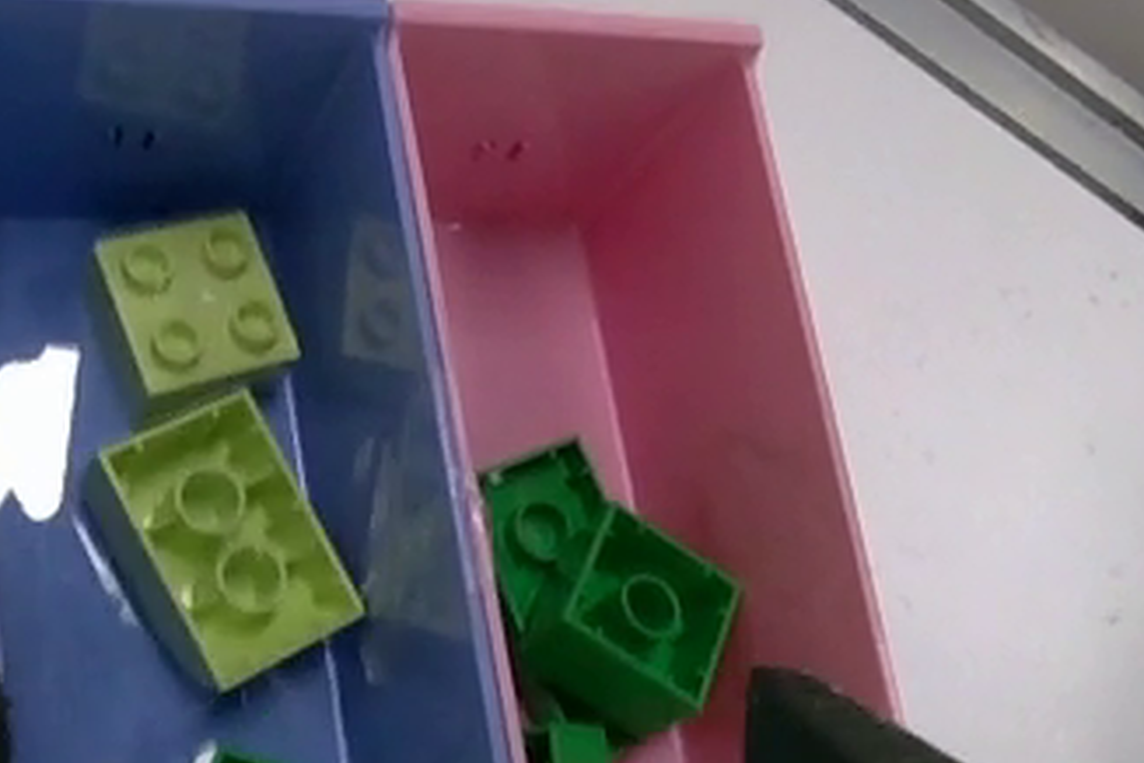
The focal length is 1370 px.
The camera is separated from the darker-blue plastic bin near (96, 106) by 0.238 meters.
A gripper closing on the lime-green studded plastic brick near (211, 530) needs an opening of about 0.036 meters.
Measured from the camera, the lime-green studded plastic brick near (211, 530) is 0.246 meters away.
